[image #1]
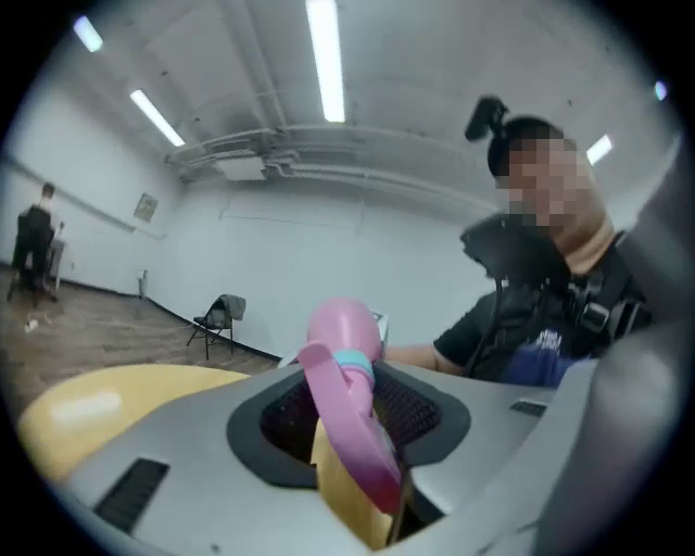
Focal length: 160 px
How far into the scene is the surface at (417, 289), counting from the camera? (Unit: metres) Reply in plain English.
I'd estimate 2.69 m.
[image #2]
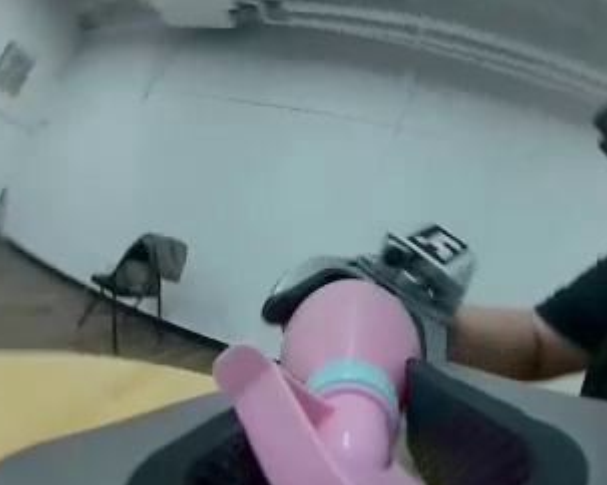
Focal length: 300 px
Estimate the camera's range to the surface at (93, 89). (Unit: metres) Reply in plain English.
That's 3.69 m.
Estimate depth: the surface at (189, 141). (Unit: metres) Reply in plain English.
Somewhere near 3.19 m.
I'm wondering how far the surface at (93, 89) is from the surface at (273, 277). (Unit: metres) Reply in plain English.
Roughly 3.81 m in a straight line.
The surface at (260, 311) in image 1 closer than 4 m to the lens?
yes
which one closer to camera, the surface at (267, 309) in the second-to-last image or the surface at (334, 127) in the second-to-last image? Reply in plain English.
The surface at (334, 127) in the second-to-last image, it seems.
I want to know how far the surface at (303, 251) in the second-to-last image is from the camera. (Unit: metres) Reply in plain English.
About 2.86 m.
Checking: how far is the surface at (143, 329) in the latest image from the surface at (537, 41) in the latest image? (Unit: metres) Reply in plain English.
Straight line: 5.23 m.
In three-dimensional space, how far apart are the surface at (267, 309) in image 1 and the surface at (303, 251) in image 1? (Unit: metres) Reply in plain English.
Estimated: 1.20 m.
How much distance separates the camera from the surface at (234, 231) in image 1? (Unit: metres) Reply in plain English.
I'd say 2.98 m.
